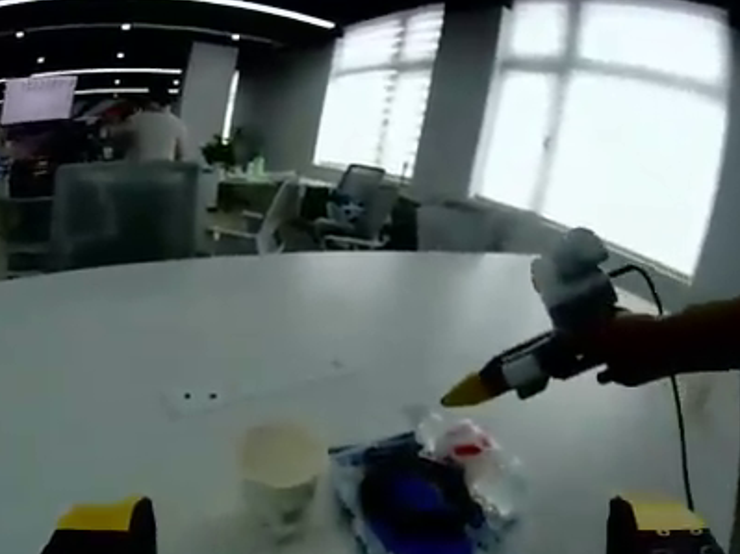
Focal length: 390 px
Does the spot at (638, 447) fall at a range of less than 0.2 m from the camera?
No
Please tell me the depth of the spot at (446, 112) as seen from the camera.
3017 mm.
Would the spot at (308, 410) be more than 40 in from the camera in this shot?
No
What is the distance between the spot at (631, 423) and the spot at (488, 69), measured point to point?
That's roughly 2868 mm.
